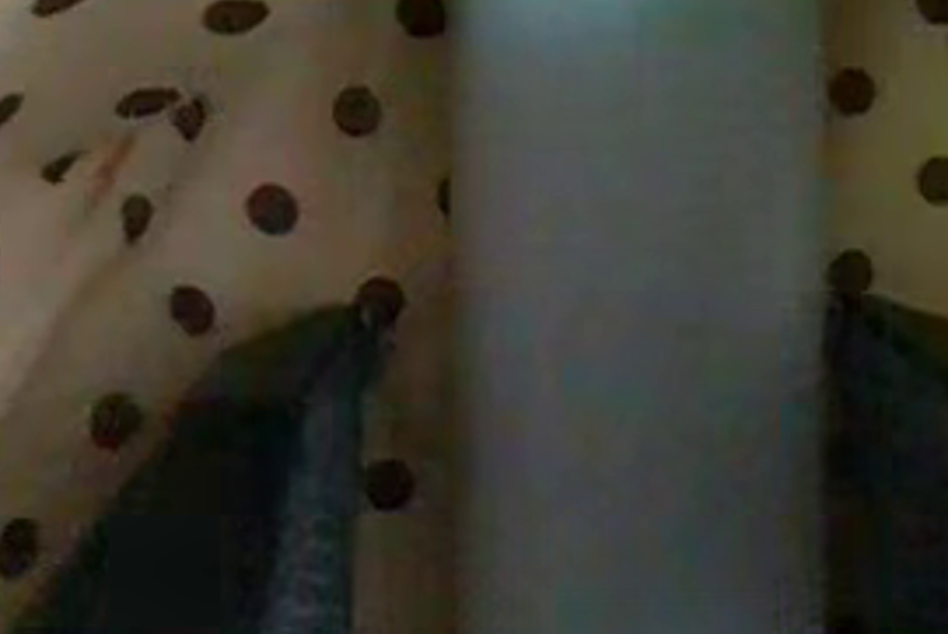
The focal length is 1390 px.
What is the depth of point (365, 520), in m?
0.10
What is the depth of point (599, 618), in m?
0.09
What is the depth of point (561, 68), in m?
0.09
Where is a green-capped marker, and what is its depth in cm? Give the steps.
Position in the image: (648, 306)
Opposite edges: (460, 324), (820, 327)
Size in the image = sqrt((820 - 460)^2 + (327 - 324)^2) = 360 px
Actual size ≈ 2.4 cm
Distance = focal length * actual size / size in the image = 1390 * 2.4 / 360 = 9.3 cm
